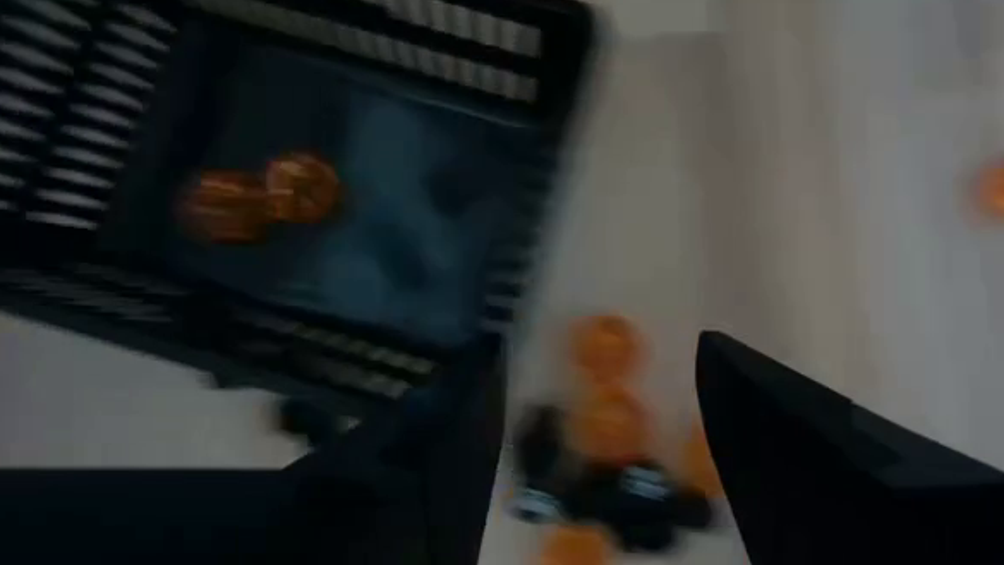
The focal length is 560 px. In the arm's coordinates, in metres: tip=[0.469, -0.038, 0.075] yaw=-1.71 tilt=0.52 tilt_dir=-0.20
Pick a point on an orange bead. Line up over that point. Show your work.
Orange bead: at (606, 337)
Going straight down, the gripper lands at: (572, 354)
Offset right in the picture: about 0.010 m
Offset up in the picture: about 0.005 m
Picture right, in the arm's axes = (cos(yaw), sin(yaw)) = (cos(-1.71), sin(-1.71)) = (-0.139, -0.990)
Picture up, in the arm's axes = (-sin(yaw), cos(yaw)) = (0.990, -0.139)
Move = offset right * picture right + offset up * picture up = 0.010 * (-0.139, -0.990) + 0.005 * (0.990, -0.139) = (0.004, -0.011) m
Target = tip + move = (0.469, -0.038) + (0.004, -0.011) = (0.473, -0.049) m
Length of the move = sqrt(0.004^2 + (-0.011)^2) = 0.012 m
Lined up before the move (within 0.02 m)? 0.012 < 0.02, so yes
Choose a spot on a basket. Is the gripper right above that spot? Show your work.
Basket: at (191, 60)
Going straight down, the gripper lands at: (572, 354)
Offset right in the picture: about -0.130 m
Offset up in the picture: about 0.097 m
Picture right, in the arm's axes = (cos(yaw), sin(yaw)) = (cos(-1.71), sin(-1.71)) = (-0.139, -0.990)
Picture up, in the arm's axes = (-sin(yaw), cos(yaw)) = (0.990, -0.139)
Move = offset right * picture right + offset up * picture up = -0.130 * (-0.139, -0.990) + 0.097 * (0.990, -0.139) = (0.114, 0.115) m
Target = tip + move = (0.469, -0.038) + (0.114, 0.115) = (0.583, 0.077) m
Length of the move = sqrt(0.114^2 + 0.115^2) = 0.162 m
Lined up (within 0.02 m)? 0.162 >= 0.02, so no
